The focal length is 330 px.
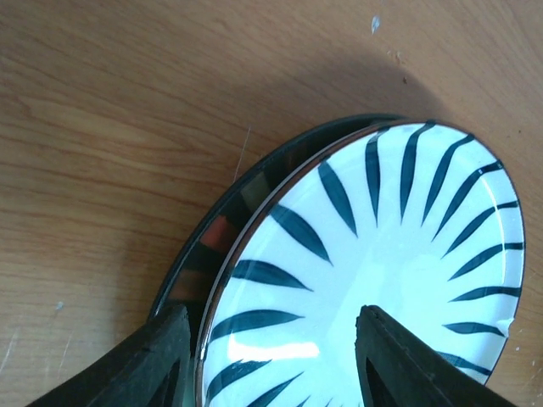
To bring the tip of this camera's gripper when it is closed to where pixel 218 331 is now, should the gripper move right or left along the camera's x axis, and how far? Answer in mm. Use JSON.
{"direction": "left", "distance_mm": 20}

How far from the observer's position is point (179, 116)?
0.13 metres

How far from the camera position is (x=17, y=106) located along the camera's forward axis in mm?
104

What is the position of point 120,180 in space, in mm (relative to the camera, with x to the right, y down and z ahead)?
(-55, -9, 122)

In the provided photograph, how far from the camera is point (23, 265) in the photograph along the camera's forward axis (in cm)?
11.2

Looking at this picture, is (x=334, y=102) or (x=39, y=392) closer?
(x=39, y=392)

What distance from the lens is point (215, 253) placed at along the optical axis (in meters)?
0.12

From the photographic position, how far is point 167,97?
0.12 metres

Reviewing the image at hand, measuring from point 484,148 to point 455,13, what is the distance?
9.2 cm

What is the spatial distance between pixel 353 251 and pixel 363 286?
0.85 inches

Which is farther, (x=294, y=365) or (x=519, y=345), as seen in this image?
(x=519, y=345)

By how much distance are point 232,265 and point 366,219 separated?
7.2cm

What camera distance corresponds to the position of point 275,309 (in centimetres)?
14.0

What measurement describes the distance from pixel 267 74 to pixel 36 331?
13.3cm

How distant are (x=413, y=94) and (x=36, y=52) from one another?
179mm

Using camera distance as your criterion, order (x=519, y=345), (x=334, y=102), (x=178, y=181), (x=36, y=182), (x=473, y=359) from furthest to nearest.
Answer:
(x=519, y=345) → (x=473, y=359) → (x=334, y=102) → (x=178, y=181) → (x=36, y=182)

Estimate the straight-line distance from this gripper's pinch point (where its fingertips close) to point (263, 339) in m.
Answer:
0.05

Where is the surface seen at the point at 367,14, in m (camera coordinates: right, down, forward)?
(0.050, -0.095, 0.164)

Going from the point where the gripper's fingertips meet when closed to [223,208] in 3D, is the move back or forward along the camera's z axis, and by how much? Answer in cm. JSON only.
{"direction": "forward", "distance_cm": 2.0}

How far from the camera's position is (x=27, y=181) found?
0.11 metres

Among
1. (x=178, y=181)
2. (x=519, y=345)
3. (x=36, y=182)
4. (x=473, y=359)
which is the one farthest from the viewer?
(x=519, y=345)

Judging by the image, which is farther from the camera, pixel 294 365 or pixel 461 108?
pixel 461 108

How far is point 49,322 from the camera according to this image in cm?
11.8

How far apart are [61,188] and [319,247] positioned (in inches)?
4.00

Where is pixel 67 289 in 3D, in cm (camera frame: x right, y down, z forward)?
(-7.3, 3.1, 11.9)

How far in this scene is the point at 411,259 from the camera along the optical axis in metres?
0.18

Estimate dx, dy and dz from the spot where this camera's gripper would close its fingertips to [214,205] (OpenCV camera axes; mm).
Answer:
(-20, -34, 20)
